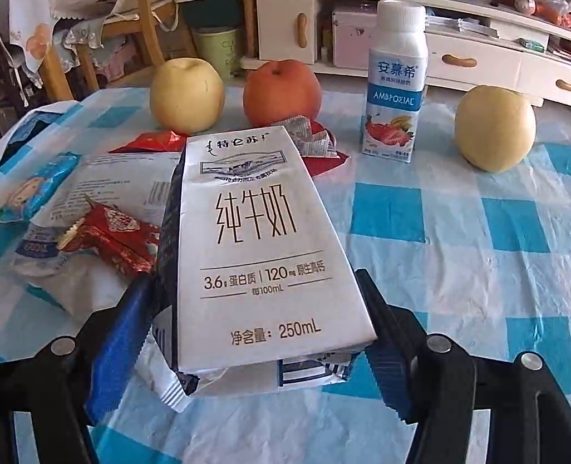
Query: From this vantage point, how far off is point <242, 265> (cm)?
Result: 10.6 cm
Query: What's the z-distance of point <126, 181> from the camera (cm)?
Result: 23.1 cm
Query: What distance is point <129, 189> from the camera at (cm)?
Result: 22.5 cm
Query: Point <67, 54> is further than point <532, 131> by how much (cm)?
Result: 93.6 cm
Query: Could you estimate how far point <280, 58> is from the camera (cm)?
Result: 130.8 cm
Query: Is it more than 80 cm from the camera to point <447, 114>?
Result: No
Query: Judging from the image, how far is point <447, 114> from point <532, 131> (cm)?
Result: 12.3 cm
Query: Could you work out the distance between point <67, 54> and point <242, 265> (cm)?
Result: 165.2 cm
